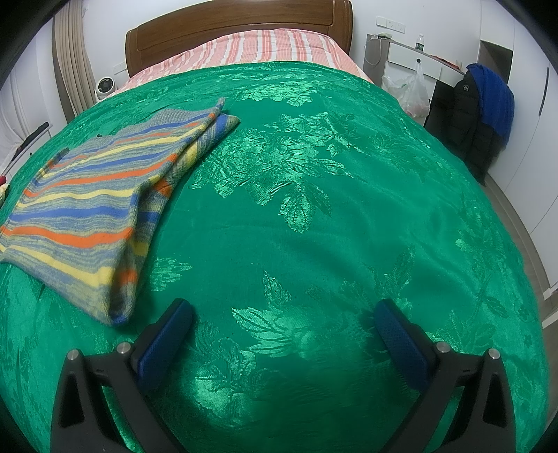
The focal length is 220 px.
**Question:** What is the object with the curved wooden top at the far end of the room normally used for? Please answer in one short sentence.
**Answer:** It is a headboard, which is normally used to support or finish the head end of a bed.

**Question:** Tell me the distance between the green bedspread at x=314, y=208 and the surface at x=407, y=270. (in inches)
**Answer:** The distance separating the green bedspread at x=314, y=208 and the surface at x=407, y=270 is roughly 2.7 in.

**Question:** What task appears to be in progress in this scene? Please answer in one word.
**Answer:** Folding

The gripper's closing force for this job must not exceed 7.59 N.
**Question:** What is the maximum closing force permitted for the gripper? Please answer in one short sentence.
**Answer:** The maximum permitted closing force is 7.59 N.

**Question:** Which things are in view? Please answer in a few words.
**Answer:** Striped cloth, green bedspread, wooden headboard, striped bedding, gripper fingers, hanging dark garments, plastic bag.

